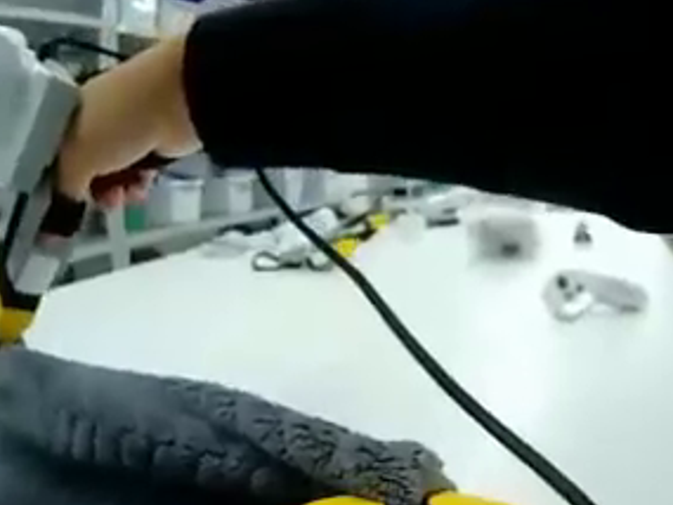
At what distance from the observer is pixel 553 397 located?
1.142 ft

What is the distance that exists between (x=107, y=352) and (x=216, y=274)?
441 mm

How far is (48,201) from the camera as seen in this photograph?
0.237 m

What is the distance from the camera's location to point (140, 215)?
2726 millimetres

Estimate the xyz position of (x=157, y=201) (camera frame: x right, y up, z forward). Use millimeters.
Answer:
(-1041, 295, 2762)

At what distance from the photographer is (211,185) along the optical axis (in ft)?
10.244

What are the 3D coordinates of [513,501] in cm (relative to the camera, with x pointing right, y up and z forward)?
(9.3, -13.5, 23.5)

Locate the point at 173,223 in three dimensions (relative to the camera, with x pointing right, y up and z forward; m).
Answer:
(-0.940, 0.173, 2.780)

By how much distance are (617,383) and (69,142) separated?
419mm

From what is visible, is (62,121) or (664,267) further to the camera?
(664,267)

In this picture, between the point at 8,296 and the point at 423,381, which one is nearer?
the point at 8,296

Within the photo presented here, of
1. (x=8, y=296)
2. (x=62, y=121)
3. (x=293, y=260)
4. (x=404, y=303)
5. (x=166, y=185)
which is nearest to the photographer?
(x=62, y=121)

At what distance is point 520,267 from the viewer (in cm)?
81.9

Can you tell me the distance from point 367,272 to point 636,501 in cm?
68.6

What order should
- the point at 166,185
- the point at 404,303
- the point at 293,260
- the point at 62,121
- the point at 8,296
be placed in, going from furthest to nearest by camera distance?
1. the point at 166,185
2. the point at 293,260
3. the point at 404,303
4. the point at 8,296
5. the point at 62,121

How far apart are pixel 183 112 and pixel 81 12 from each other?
2.895m

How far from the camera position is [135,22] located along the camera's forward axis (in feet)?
7.551

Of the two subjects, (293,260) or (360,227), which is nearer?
(293,260)

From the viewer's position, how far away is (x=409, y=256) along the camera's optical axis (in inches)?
39.76

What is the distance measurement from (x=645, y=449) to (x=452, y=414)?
0.144 meters

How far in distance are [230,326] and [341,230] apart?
526mm

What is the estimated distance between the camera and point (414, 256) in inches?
39.58

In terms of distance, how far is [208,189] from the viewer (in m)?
3.114
